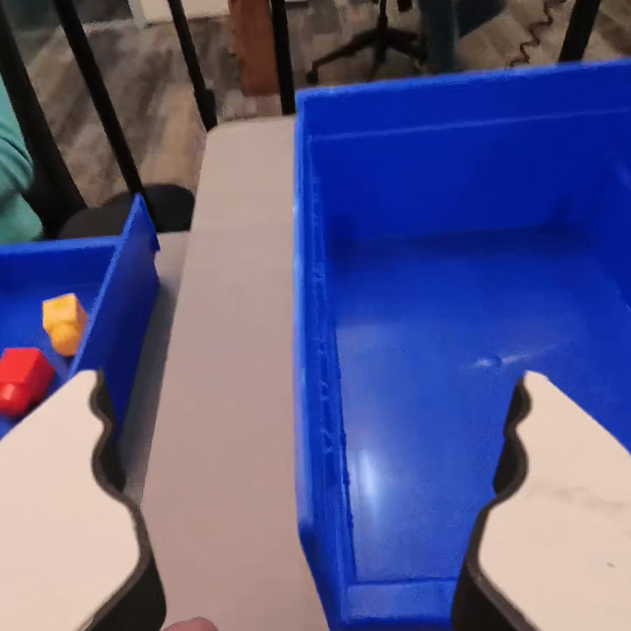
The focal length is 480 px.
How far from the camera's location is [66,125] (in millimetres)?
2596

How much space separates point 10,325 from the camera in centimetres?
51.2

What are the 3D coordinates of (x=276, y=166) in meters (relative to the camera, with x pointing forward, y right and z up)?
(0.476, -0.037, 0.130)

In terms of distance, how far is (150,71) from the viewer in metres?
3.049

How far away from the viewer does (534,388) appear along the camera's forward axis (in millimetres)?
109

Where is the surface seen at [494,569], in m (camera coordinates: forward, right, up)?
(0.064, 0.026, -0.037)

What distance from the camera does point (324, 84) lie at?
107.05 inches

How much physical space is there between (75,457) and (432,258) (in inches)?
12.12

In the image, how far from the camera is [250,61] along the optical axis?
2.561 meters

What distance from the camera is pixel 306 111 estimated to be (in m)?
0.325

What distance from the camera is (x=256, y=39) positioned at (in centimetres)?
250.4

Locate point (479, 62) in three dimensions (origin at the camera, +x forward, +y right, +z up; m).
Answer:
(2.797, 0.848, 1.261)

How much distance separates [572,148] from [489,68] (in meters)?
2.725

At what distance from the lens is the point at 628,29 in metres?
2.969
